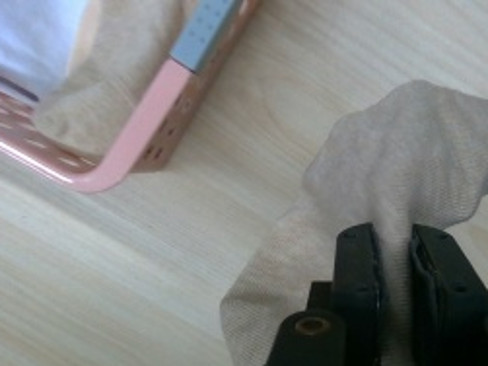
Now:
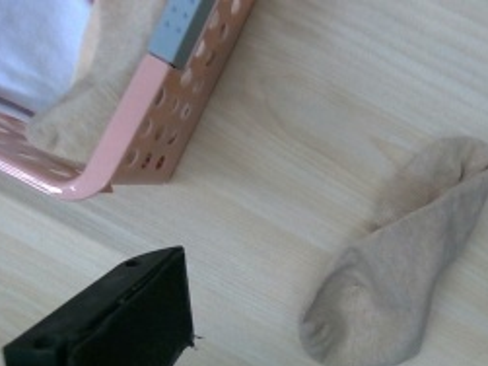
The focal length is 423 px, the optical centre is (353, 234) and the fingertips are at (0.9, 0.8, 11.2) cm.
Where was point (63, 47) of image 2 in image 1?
[60, 26]
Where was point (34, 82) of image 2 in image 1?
[28, 60]
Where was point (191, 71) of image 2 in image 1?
[204, 73]
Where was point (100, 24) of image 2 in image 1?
[101, 7]
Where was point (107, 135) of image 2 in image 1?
[125, 133]
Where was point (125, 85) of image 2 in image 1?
[142, 85]
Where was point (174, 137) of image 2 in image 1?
[172, 129]
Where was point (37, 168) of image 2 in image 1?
[46, 156]
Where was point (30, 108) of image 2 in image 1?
[25, 86]
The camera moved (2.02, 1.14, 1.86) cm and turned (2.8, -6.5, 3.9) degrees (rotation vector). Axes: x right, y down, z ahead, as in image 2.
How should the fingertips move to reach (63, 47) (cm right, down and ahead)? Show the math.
Match in image 1: (60, 26)
Lens distortion: small
Without the rotation = (60, 26) rotated by (-2.8, 6.5, -3.9) degrees = (120, 81)
Disparity in x = 120 - 63 = 57 px
Pixels from centre = 120 - 353 = -233 px
Depth = (focal length * move right - pixels from centre * move ahead) / disparity = (423 * 2.02 - (-233) * 1.86) / 57 = (854.46 - (-433.38)) / 57 = 1287.84 / 57 = 22.6 cm
Right of the camera ~ -15.7 cm
Down from the camera ~ -10.1 cm
From the fingertips = (right, down, depth) - fingertips = (-15.7, -10.1, 22.6) - (0.9, 0.8, 11.2) = (-16.6, -10.9, 11.4) cm
Is that point where the fingertips would close? no
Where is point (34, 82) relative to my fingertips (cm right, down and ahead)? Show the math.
Match in image 1: (28, 60)
Lens distortion: small
Without the rotation = (28, 60) rotated by (-2.8, 6.5, -3.9) degrees = (94, 114)
Disparity in x = 94 - 34 = 60 px
Pixels from centre = 94 - 353 = -259 px
Depth = (focal length * move right - pixels from centre * move ahead) / disparity = (423 * 2.02 - (-259) * 1.86) / 60 = (854.46 - (-481.74)) / 60 = 1336.2 / 60 = 22.3 cm
Right of the camera ~ -17.1 cm
Down from the camera ~ -8.1 cm
From the fingertips = (right, down, depth) - fingertips = (-17.1, -8.1, 22.3) - (0.9, 0.8, 11.2) = (-18.0, -8.9, 11.1) cm
Is that point where the fingertips would close? no
